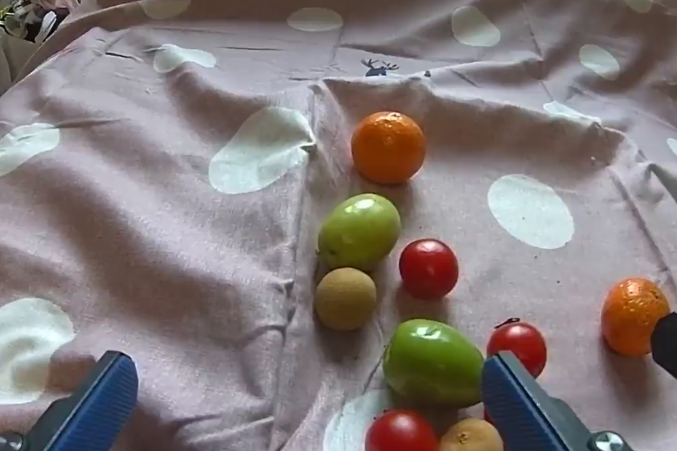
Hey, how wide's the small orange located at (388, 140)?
4.5 centimeters.
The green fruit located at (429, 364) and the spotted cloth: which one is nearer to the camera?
The green fruit.
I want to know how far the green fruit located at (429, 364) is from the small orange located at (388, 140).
14.0 centimeters.
